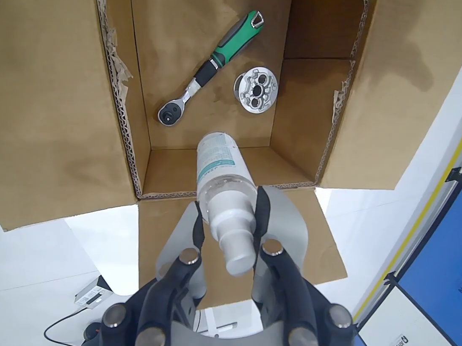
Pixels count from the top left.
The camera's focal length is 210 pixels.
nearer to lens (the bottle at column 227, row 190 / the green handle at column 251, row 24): bottle
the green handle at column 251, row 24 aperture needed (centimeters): 2.8
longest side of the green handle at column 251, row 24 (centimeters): 9.1
